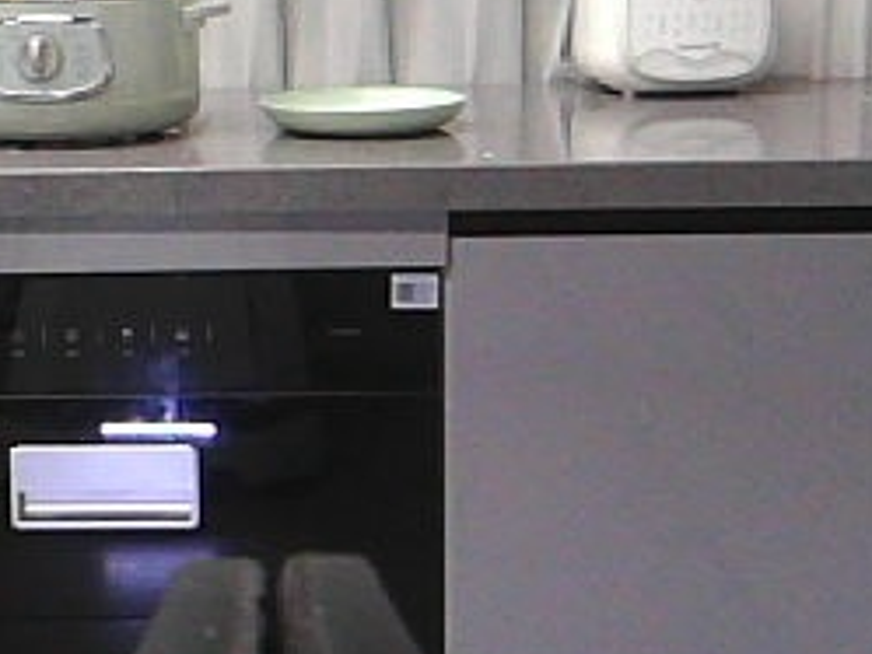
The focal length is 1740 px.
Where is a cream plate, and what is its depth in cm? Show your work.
Location: (327, 113)
Endpoints: (264, 110), (460, 110)
Span in pixels = 460 - 264 = 196 px
Actual span ~ 17.9 cm
Distance = focal length * actual span / span in pixels = 1740 * 17.9 / 196 = 158.9 cm
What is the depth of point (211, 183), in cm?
142.5
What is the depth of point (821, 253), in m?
1.429
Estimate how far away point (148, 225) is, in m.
1.446
